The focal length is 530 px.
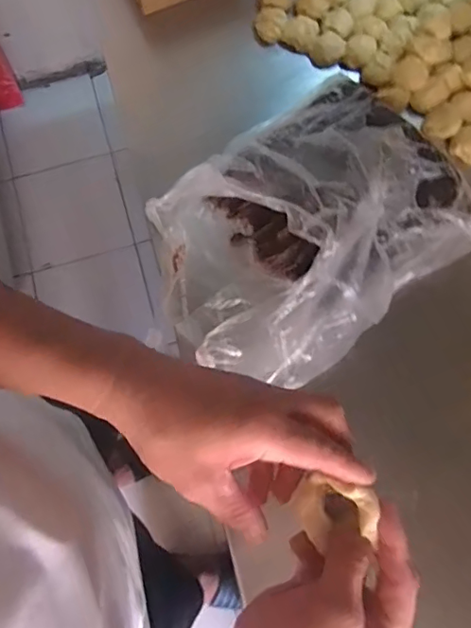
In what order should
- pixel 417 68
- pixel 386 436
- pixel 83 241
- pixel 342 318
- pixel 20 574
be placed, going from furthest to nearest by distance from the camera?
pixel 83 241 > pixel 417 68 > pixel 386 436 > pixel 342 318 > pixel 20 574

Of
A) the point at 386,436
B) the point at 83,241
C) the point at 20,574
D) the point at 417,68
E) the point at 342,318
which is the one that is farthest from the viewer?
the point at 83,241

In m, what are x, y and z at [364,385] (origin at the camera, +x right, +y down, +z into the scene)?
(0.130, 0.070, 0.575)

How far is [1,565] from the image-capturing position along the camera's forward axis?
0.898 ft

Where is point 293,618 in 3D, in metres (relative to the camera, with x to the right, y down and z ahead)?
(0.031, 0.175, 0.331)

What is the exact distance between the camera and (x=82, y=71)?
149.6 centimetres

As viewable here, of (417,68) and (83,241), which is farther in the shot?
(83,241)

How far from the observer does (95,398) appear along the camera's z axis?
0.330 metres

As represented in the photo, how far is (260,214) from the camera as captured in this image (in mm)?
619

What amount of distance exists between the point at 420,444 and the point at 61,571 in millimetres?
396

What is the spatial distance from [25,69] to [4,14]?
18.5cm

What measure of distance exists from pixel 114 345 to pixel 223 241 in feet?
1.006

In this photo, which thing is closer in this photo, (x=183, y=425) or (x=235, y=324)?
(x=183, y=425)

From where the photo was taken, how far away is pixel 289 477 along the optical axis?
38.0 cm

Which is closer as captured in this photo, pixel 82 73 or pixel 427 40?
pixel 427 40

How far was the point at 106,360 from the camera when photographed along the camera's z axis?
0.335 meters

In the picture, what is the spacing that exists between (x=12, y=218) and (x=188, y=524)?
95.7 centimetres

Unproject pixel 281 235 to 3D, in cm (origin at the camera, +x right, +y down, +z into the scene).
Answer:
(4.7, -8.9, 58.8)

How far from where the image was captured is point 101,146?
148.9 centimetres

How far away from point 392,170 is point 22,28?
125.3cm

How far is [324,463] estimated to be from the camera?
332mm

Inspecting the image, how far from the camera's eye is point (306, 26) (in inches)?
26.07

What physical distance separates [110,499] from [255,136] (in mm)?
414
